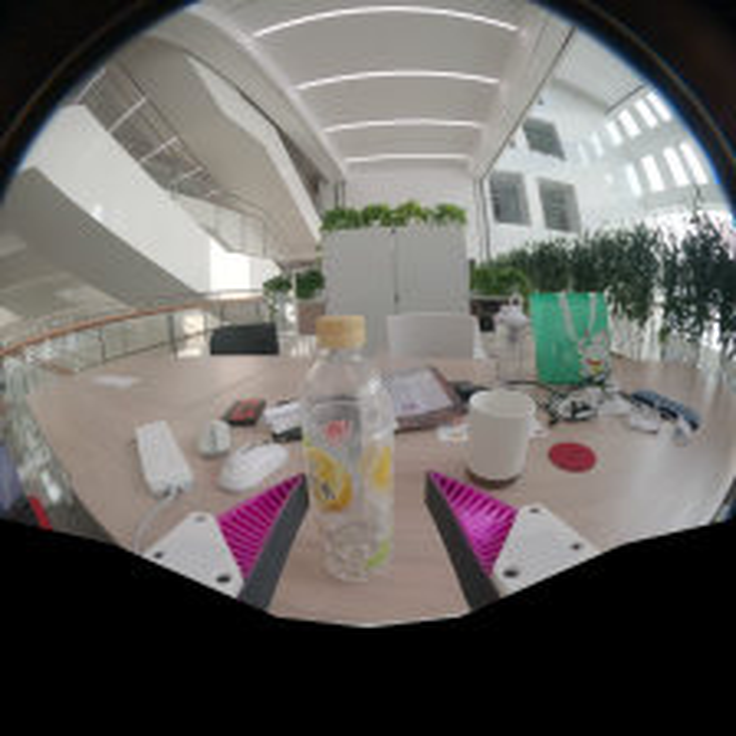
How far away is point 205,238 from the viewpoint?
3472 mm

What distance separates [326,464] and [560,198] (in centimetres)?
921.3

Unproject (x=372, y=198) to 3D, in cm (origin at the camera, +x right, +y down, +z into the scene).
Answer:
(14.3, -521.1, 786.6)

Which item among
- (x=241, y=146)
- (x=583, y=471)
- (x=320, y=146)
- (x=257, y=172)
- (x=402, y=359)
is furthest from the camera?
(x=320, y=146)

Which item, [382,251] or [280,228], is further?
[280,228]

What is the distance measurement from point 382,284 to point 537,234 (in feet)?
21.755

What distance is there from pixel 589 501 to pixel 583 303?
1.877 ft

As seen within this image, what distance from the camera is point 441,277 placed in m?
2.914

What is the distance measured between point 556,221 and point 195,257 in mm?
8744

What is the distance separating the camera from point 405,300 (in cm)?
302.5

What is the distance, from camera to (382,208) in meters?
2.937

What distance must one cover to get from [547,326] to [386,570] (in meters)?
0.716

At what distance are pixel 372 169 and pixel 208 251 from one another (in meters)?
6.601

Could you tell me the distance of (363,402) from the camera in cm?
17.2

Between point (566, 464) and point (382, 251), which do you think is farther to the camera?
point (382, 251)

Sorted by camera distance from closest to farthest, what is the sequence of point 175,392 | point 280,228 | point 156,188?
point 175,392
point 156,188
point 280,228

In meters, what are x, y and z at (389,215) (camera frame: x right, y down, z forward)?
(0.239, -1.716, 2.943)

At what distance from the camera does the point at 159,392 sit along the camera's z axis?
754 millimetres

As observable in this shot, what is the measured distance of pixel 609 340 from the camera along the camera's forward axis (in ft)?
1.917

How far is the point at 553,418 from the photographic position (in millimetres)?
472

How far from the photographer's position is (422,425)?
50.6 centimetres

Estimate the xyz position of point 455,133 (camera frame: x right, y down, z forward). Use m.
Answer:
(2.300, -6.191, 5.405)

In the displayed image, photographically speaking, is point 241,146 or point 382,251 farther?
point 241,146
